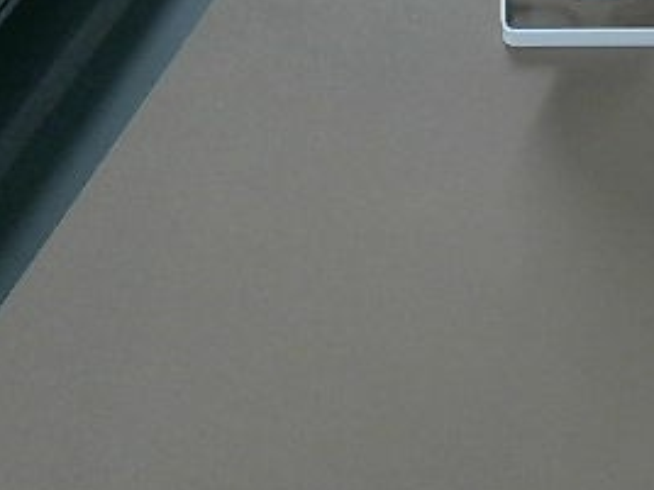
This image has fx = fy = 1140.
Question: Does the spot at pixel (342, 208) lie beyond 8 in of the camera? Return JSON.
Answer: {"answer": true}

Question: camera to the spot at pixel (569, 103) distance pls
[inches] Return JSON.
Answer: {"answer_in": 18.1}

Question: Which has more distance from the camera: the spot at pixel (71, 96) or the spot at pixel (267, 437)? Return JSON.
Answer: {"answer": "spot at pixel (71, 96)"}

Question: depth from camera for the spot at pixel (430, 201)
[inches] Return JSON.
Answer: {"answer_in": 18.1}

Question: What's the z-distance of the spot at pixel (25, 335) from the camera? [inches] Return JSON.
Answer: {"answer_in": 18.5}

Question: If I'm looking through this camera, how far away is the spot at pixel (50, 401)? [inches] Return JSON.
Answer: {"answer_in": 18.1}

